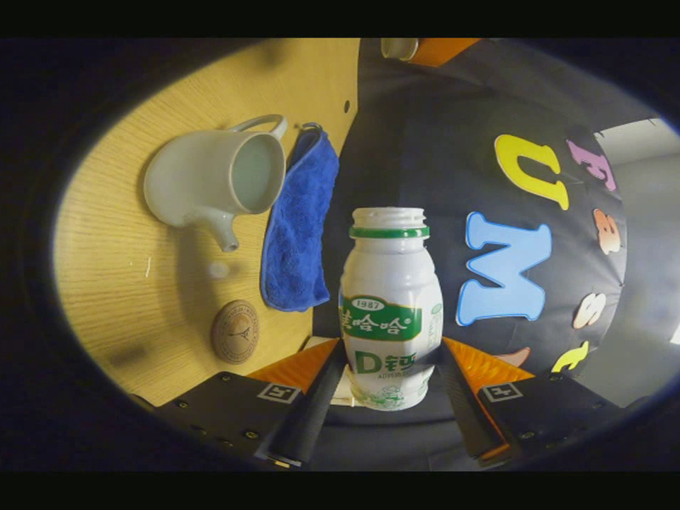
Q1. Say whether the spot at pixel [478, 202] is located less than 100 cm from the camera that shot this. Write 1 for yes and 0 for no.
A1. 1

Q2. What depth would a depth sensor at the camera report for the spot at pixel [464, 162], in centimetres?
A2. About 45 cm.

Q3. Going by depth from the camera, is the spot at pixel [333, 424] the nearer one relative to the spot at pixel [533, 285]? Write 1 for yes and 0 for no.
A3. 0

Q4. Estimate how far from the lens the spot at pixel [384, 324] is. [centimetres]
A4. It's roughly 10 cm from the lens.

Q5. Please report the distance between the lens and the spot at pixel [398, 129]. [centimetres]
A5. It's about 49 cm away.

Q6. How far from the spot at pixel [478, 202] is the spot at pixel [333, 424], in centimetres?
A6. Looks like 90 cm.

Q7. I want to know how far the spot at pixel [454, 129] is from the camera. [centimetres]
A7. It's about 46 cm away.

